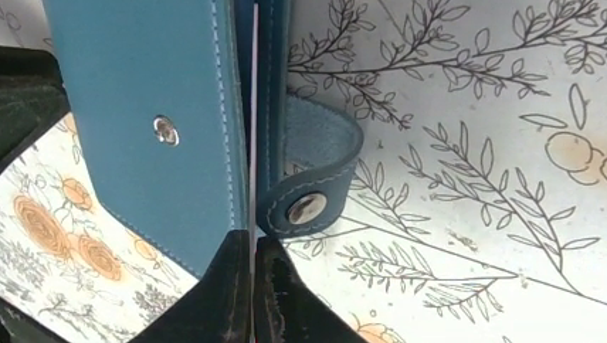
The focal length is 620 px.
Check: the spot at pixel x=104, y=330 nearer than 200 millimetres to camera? No
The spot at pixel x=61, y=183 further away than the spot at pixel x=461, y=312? Yes
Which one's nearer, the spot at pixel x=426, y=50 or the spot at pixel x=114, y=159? The spot at pixel x=426, y=50
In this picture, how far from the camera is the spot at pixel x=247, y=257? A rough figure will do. 122 millimetres
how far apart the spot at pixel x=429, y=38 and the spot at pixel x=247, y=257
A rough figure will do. 59 millimetres
